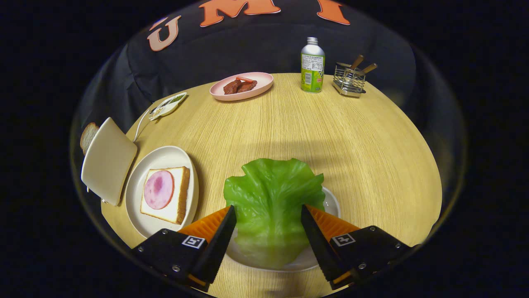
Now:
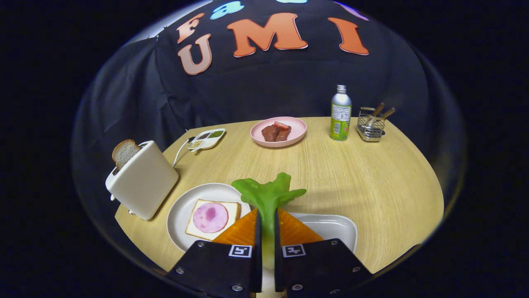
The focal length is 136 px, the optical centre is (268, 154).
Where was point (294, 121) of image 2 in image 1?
[260, 75]
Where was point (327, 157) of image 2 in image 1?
[296, 107]
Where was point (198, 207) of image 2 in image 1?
[148, 178]
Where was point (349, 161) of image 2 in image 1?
[324, 112]
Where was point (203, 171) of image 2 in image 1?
[159, 139]
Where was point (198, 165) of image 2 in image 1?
[156, 133]
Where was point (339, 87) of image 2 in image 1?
[310, 38]
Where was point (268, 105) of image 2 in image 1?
[233, 65]
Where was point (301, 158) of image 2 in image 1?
[265, 109]
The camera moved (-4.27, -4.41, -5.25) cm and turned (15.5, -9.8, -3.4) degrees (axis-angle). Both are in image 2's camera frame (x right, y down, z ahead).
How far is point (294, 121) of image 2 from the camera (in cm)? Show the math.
In image 1: (260, 75)
Lens distortion: too large to triangulate
Depth by eye ≈ 52.4 cm
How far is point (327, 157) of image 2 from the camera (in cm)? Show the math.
In image 1: (296, 107)
Lens distortion: too large to triangulate
Depth by eye ≈ 34.1 cm
